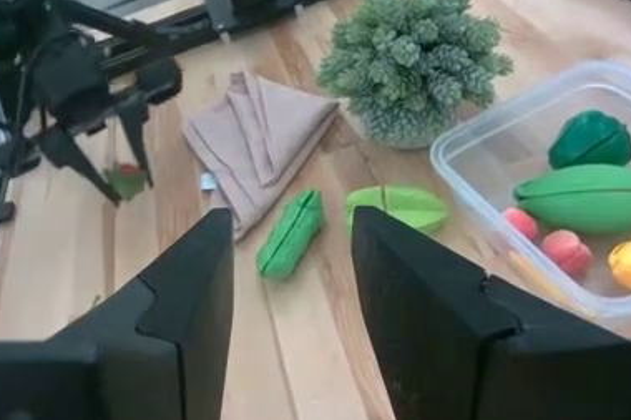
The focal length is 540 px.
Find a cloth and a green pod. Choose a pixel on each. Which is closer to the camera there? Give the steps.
Cloth: pixel (253, 136), depth ≈ 54.7 cm
Green pod: pixel (590, 198), depth ≈ 36.4 cm
Compare the depths: 36.4 < 54.7
Answer: green pod
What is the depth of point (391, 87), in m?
0.411
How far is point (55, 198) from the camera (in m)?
0.605
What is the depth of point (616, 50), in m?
0.515
